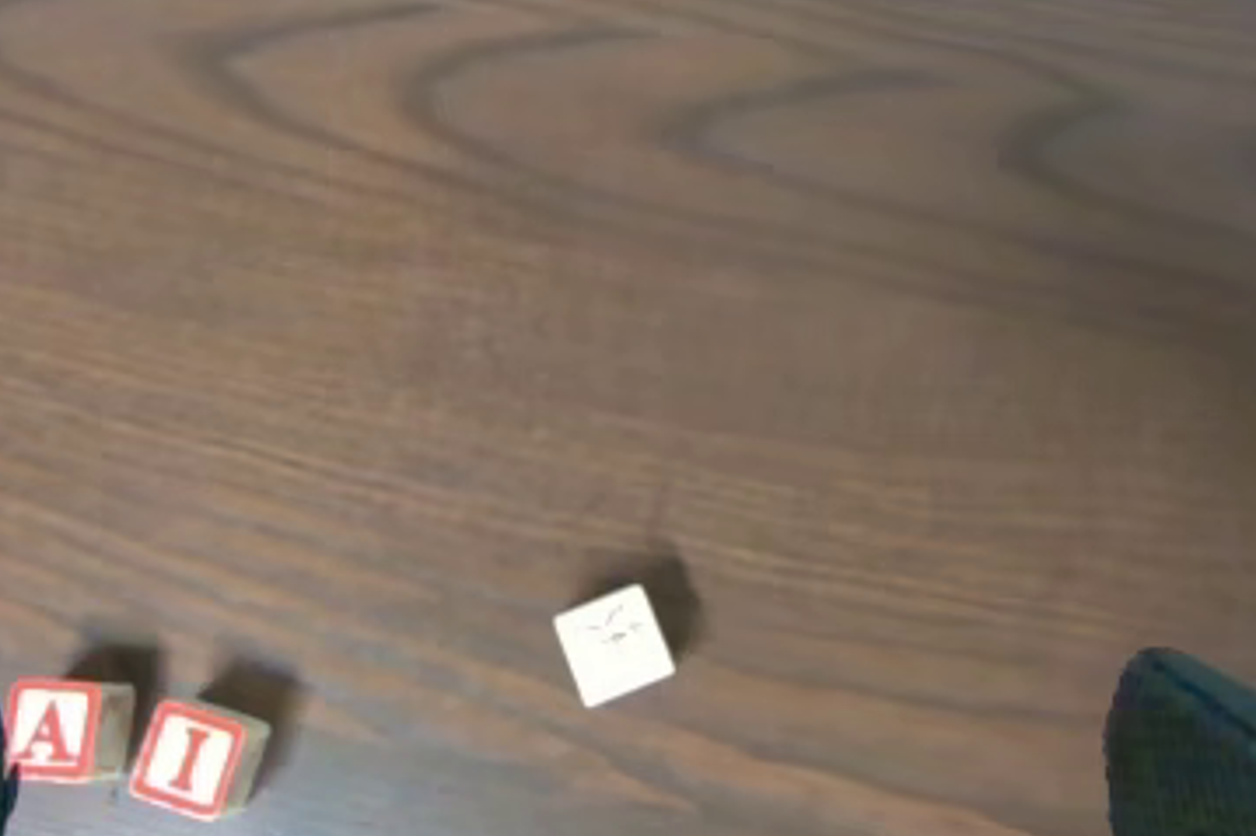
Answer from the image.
If x increases rightward in the image, is the image x of the cube at (194, 771) minus the image x of the block at (607, 631) positive or negative?
(1) negative (2) positive
1
Which would be the incorrect pick if the instruction was 'take the one on the left in this view', the cube at (194, 771) or the block at (607, 631)?
(1) the cube (2) the block
2
If you index the photo as a matrix with rows counted from the top, does the block at (607, 631) sit in an earlier row than the cube at (194, 771)?
(1) yes (2) no
1
